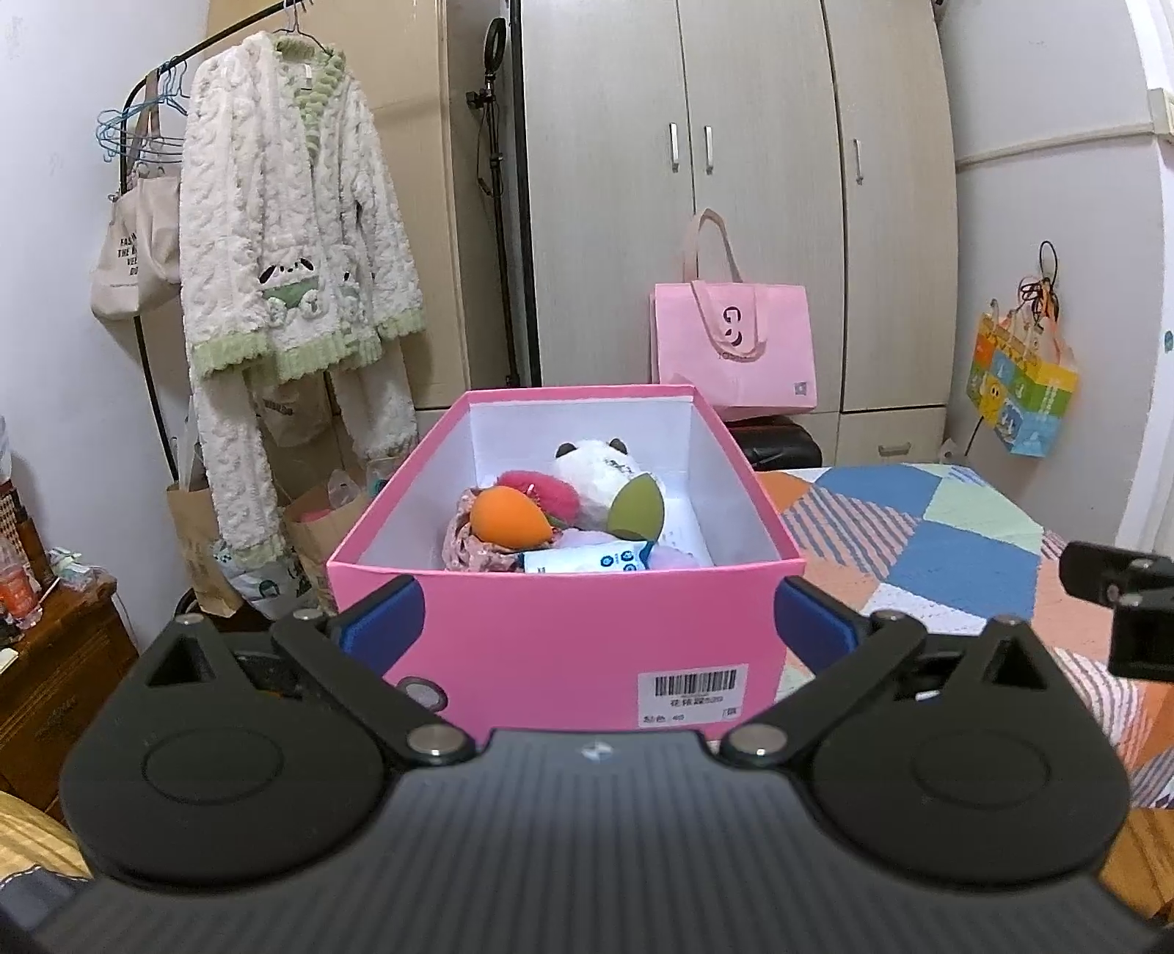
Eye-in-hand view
Question: Reading across the image the way English is read, which one comes later, the fluffy robe located at 287,257 or the orange sponge located at 508,519?
Options: the orange sponge | the fluffy robe
Answer: the orange sponge

Question: Is the claim 'the fluffy robe located at 287,257 is not on the left side of the photo' correct?
Options: no | yes
Answer: no

